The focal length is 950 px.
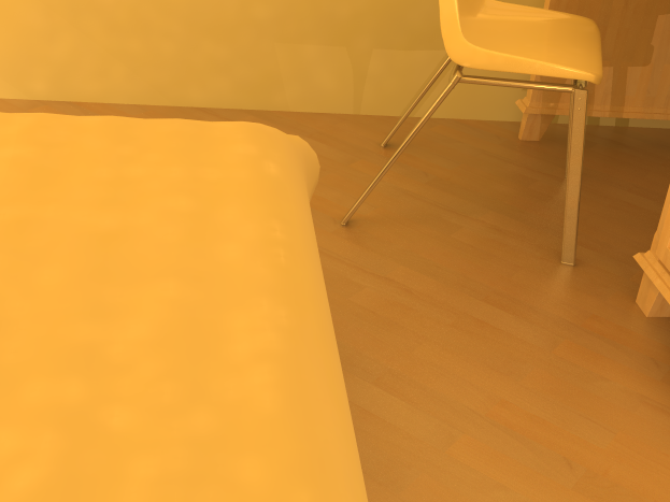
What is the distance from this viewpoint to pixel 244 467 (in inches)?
34.4

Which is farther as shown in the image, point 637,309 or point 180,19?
point 180,19

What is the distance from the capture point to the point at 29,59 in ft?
8.70

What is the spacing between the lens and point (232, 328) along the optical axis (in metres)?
1.07

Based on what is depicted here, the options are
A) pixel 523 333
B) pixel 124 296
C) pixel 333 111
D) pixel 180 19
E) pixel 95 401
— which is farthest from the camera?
pixel 333 111

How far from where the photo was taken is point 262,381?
0.99 metres

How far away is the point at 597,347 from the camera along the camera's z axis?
1.86 meters

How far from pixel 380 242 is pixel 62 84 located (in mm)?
1103

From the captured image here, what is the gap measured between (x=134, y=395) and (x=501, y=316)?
1.11 meters

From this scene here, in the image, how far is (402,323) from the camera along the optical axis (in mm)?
1877

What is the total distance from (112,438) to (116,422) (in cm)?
2

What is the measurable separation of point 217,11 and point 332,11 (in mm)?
317

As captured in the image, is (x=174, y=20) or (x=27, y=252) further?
(x=174, y=20)

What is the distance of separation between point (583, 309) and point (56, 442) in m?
1.34

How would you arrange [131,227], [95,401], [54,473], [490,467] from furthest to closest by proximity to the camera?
[490,467] → [131,227] → [95,401] → [54,473]

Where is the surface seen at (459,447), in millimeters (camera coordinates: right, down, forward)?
(206, 325, 1563)

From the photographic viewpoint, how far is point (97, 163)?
140 cm

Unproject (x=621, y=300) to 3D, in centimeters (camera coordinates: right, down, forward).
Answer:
(62, 11, 202)

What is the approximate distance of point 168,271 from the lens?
45.5 inches

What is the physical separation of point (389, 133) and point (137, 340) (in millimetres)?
1677

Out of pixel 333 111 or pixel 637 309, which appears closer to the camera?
pixel 637 309

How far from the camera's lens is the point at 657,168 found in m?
2.69

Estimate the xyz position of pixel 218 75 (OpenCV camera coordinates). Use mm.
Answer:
(-328, -498, 2735)
